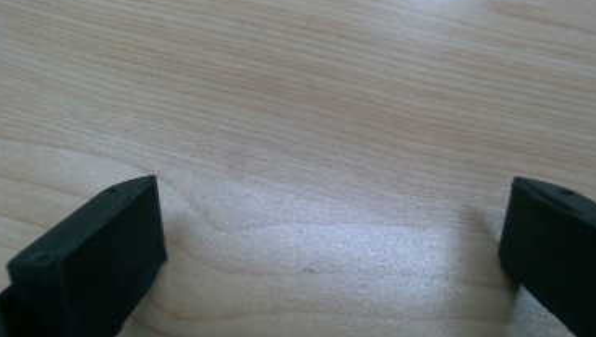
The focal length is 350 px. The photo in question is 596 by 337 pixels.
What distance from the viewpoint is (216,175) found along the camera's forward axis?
0.11m

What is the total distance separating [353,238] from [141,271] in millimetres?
54

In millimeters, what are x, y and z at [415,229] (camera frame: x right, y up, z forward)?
(33, -17, 100)

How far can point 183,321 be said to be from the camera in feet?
0.29

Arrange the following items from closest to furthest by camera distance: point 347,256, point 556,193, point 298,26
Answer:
point 556,193, point 347,256, point 298,26

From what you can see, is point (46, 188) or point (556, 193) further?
point (46, 188)

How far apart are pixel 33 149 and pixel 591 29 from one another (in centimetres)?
19.7

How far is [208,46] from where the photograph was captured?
126mm

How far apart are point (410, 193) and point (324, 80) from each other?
1.86 inches

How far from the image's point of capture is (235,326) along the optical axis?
0.09 meters

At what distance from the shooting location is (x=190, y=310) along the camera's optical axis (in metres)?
0.09

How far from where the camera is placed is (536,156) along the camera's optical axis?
0.356ft

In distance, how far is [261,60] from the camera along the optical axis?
0.403 feet

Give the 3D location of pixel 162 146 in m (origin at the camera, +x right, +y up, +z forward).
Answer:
(-0.042, 0.007, 0.109)

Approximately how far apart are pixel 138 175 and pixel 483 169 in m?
0.10

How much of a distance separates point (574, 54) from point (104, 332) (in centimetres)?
16.3

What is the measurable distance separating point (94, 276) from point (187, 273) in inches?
1.39

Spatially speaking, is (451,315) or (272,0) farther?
(272,0)

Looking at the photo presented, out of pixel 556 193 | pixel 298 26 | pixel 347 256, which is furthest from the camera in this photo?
pixel 298 26

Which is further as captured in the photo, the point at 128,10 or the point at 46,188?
the point at 128,10

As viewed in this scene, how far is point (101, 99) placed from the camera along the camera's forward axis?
117 mm

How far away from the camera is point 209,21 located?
130mm

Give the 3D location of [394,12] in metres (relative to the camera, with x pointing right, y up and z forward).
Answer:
(0.036, 0.059, 0.132)
